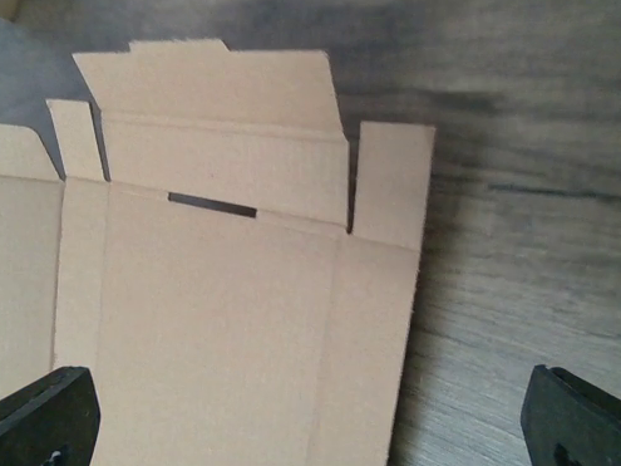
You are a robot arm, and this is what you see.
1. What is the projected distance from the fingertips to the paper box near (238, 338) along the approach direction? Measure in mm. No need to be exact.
~101 millimeters.
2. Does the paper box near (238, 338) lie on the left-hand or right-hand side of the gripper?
Left.
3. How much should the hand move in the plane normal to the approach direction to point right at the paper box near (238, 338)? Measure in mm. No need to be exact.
Left by 31 millimeters, down by 67 millimeters.
